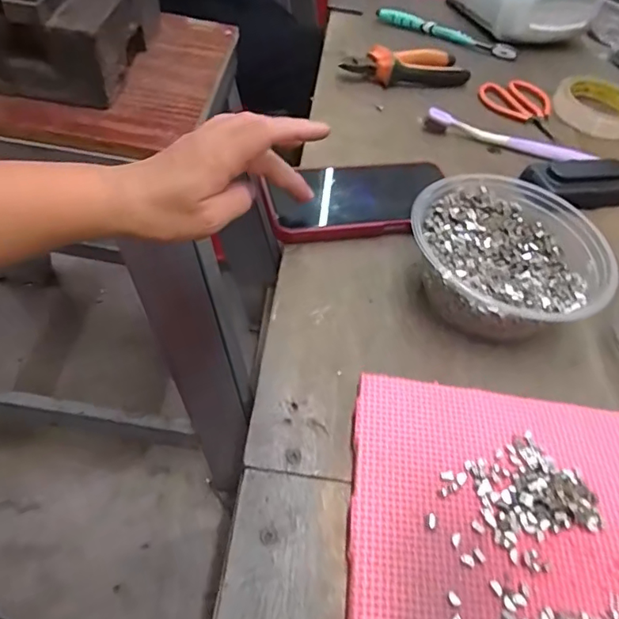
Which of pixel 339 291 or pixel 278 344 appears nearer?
pixel 278 344

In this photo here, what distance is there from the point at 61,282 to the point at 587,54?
112.2cm

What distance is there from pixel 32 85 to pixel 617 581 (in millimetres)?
634

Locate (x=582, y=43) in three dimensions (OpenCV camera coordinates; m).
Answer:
(0.370, -0.361, 0.709)

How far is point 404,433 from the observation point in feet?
0.99

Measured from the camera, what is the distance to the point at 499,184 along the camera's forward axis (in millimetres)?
399

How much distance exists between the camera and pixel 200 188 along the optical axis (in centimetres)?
33.7

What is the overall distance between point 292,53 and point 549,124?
51.6cm

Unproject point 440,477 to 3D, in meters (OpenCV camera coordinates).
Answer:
(0.072, 0.092, 0.286)

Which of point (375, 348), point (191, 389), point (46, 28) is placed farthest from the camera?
point (191, 389)

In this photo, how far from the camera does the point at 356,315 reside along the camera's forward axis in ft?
1.23

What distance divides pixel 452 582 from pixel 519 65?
0.64m

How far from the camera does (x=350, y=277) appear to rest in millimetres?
397

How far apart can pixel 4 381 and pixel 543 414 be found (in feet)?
3.29

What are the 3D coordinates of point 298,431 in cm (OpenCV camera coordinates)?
(-0.6, 7.3, 31.1)

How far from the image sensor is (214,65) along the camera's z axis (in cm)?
65.7

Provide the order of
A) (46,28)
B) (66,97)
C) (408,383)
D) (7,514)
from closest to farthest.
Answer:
(408,383), (46,28), (66,97), (7,514)

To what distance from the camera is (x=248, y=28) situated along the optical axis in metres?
0.91

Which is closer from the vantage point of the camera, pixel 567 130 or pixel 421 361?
pixel 421 361

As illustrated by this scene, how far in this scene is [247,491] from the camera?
285 millimetres

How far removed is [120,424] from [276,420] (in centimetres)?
65.2

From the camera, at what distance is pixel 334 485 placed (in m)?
0.29

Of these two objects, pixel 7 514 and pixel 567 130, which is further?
pixel 7 514
